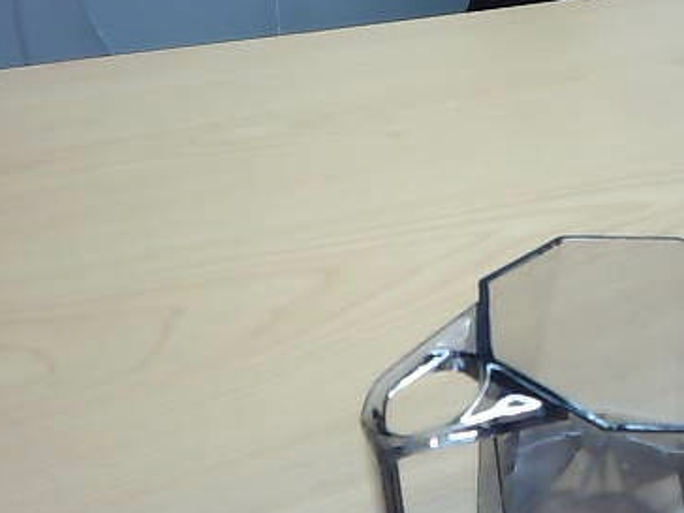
The depth of the spot at (123, 367) is 354 millimeters.
The difference in camera distance, the spot at (175, 166) minus the spot at (572, 374), is 284 millimeters.
Seen from the camera, the spot at (158, 373) lies at a depth of 349 millimeters.
Of the spot at (277, 472) and the spot at (62, 145), the one farther from the camera is the spot at (62, 145).
The spot at (301, 498) appears at a camera distance of 286 millimeters.
Measured point to point, the spot at (277, 472) and the spot at (123, 367) are 91 millimeters apart.
